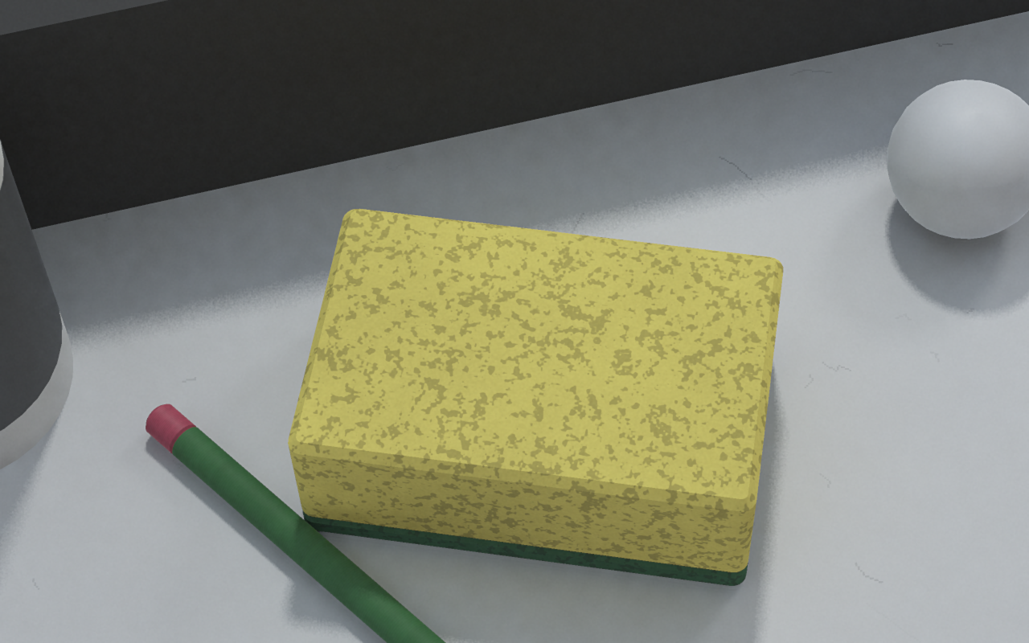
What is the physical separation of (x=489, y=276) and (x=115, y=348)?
0.103m

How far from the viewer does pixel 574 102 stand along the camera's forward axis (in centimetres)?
60.3

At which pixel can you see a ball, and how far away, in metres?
[962,159], 0.550 metres

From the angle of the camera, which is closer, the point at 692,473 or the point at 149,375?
the point at 692,473

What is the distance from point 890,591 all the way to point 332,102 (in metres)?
0.186

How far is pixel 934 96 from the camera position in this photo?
22.07 inches

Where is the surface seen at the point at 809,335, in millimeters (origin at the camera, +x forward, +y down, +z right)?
(566, 4, 74)

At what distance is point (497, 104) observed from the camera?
23.45 inches

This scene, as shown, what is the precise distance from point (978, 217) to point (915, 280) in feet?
0.086

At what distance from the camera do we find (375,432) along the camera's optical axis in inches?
19.98

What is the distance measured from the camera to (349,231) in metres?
0.538

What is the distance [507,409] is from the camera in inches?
20.08

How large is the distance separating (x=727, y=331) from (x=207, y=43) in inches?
5.66

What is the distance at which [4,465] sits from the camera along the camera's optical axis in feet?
1.804

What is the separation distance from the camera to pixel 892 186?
56.9 cm

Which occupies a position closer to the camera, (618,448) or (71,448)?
(618,448)

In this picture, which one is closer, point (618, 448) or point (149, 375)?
point (618, 448)

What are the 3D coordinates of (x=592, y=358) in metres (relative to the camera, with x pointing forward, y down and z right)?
(0.517, 0.008, 0.018)
